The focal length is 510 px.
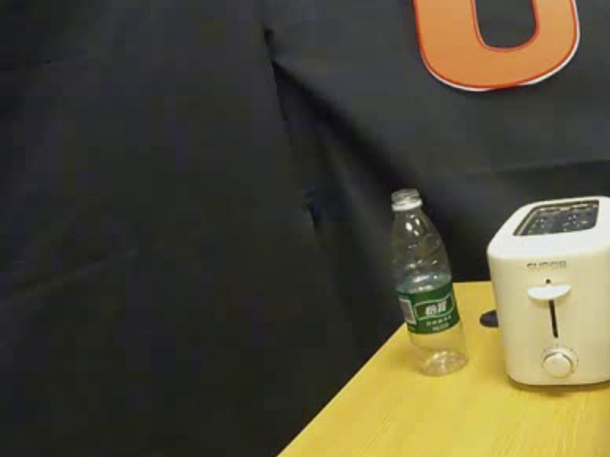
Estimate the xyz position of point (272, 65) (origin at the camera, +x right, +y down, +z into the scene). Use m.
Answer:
(-0.078, -0.329, 0.876)

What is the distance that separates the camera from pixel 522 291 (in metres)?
0.40

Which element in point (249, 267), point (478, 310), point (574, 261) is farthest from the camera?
point (249, 267)

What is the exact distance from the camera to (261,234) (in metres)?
0.84

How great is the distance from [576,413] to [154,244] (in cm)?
62.5

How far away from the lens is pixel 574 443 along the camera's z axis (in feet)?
1.05

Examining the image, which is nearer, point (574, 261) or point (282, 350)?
point (574, 261)

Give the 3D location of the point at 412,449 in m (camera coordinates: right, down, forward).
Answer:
(0.079, 0.214, 0.384)

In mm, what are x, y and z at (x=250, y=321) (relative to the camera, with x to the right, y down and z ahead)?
(-96, 169, 827)

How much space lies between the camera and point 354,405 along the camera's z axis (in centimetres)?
48.5

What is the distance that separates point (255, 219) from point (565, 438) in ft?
2.03

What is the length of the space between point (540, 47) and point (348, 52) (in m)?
0.32

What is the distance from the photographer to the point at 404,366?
0.54 meters

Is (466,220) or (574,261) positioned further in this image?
(466,220)

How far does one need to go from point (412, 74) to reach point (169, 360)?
2.113 ft

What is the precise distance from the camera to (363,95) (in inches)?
32.53

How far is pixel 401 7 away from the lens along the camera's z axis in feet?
2.57

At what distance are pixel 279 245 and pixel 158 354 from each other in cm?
28.6

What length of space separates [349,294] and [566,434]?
23.76 inches

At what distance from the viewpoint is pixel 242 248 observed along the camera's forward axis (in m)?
0.83

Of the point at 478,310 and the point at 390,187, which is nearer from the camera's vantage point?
the point at 478,310

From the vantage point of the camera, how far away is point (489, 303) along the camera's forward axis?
641 millimetres

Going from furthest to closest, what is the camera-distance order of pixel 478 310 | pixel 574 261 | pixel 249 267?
pixel 249 267 → pixel 478 310 → pixel 574 261
